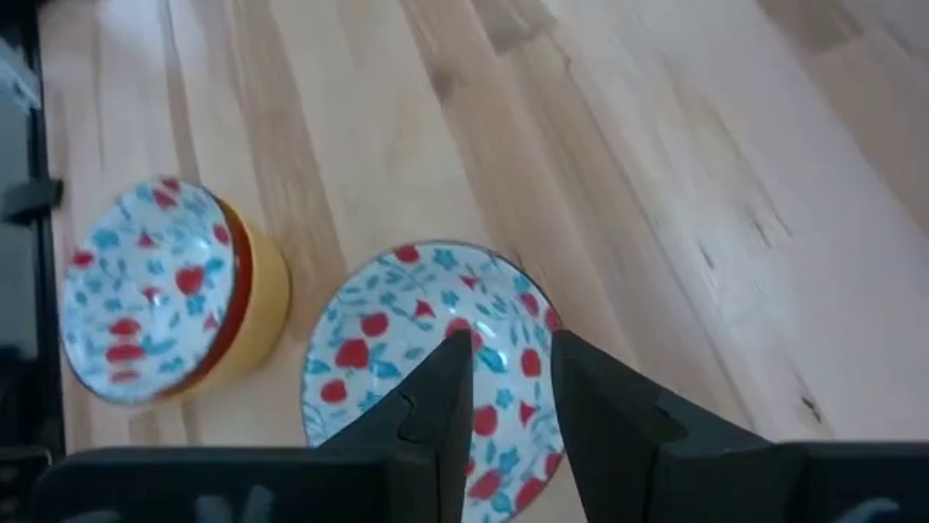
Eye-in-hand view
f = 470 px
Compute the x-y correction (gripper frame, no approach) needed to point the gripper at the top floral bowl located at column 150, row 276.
Left: 8 in, down: 2 in.

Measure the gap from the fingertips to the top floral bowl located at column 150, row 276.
11 in.

